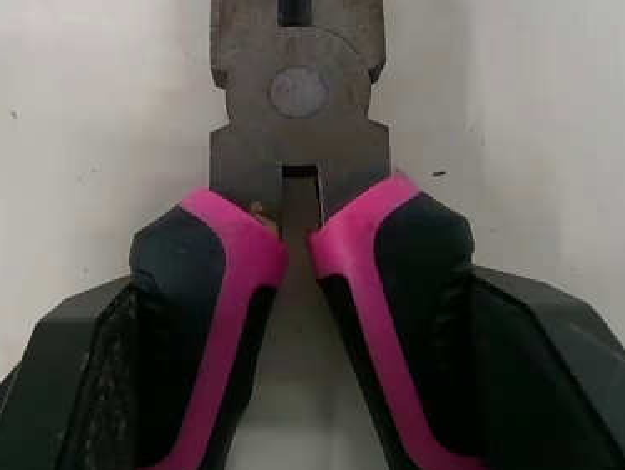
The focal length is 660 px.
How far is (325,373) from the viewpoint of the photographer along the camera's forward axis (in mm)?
105

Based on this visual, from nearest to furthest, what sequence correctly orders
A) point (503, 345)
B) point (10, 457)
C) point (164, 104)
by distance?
point (10, 457) < point (503, 345) < point (164, 104)

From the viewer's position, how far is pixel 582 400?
0.225ft

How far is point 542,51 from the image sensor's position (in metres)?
0.121

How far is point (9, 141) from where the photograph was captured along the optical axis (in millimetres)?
108

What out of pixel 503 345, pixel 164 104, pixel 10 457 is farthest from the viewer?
pixel 164 104

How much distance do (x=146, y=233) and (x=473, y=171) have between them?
2.23 inches

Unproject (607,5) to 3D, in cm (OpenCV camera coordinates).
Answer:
(5.3, -4.1, 12.3)

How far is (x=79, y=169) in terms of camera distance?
0.109 m

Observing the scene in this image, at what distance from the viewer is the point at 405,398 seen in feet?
0.277

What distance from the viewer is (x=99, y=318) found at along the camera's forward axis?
0.076 metres

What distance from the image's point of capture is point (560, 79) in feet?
0.394

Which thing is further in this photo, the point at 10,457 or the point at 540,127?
the point at 540,127

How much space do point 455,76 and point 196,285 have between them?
60 millimetres

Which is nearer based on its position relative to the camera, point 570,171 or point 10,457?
point 10,457

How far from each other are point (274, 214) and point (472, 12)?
5.7 centimetres

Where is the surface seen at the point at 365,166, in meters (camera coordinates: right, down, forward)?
(0.008, -0.010, 0.097)

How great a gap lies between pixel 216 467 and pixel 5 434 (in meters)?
0.035

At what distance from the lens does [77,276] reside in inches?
4.14

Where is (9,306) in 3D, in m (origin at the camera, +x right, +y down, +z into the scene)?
(-0.050, 0.012, 0.104)

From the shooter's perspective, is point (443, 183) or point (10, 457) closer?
point (10, 457)
